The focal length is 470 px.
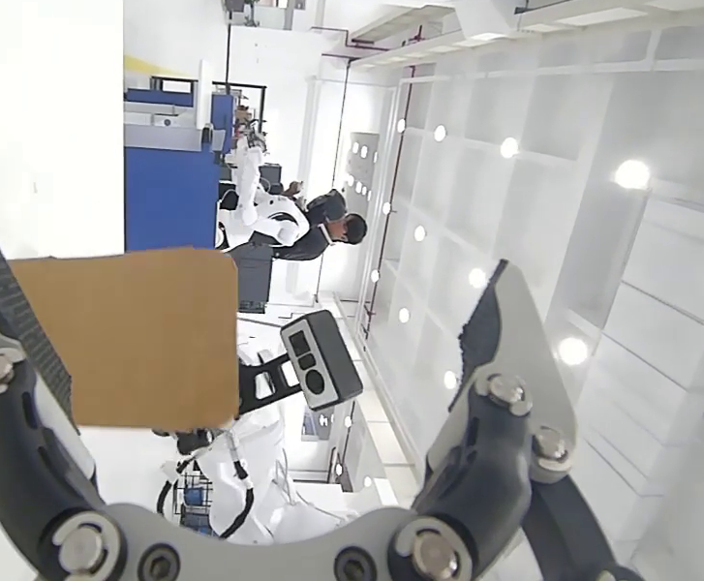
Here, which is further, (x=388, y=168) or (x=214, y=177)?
(x=388, y=168)

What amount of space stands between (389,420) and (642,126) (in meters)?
4.900

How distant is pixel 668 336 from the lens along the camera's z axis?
150.43 inches

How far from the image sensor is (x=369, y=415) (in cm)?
713.9

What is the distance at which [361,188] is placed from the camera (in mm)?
7248

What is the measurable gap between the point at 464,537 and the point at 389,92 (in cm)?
756.3

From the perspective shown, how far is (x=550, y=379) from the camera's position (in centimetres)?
9.9

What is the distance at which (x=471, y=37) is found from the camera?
5.178m

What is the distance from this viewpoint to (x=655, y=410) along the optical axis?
3927 mm

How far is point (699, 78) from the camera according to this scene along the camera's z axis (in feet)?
11.610

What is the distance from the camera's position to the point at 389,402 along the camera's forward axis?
7327 millimetres

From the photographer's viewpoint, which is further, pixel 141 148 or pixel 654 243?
pixel 654 243

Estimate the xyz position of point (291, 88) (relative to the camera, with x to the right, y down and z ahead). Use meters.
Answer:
(-0.838, -2.950, 6.527)

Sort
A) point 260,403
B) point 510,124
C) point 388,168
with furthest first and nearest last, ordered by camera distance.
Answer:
point 388,168, point 510,124, point 260,403

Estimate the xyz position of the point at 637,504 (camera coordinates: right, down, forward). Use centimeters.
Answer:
(217.8, 164.2, 407.3)

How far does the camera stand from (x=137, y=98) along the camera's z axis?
2.805 m

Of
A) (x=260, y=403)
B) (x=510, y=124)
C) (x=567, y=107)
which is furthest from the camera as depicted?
(x=510, y=124)

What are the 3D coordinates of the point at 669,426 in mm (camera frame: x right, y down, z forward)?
(2263, 968, 3812)

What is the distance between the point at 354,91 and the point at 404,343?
3.840m

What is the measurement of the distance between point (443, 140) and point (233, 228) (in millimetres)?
4599

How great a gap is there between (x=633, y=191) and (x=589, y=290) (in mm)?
924

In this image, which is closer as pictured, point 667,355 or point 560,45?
point 667,355

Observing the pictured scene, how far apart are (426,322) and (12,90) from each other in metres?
6.646
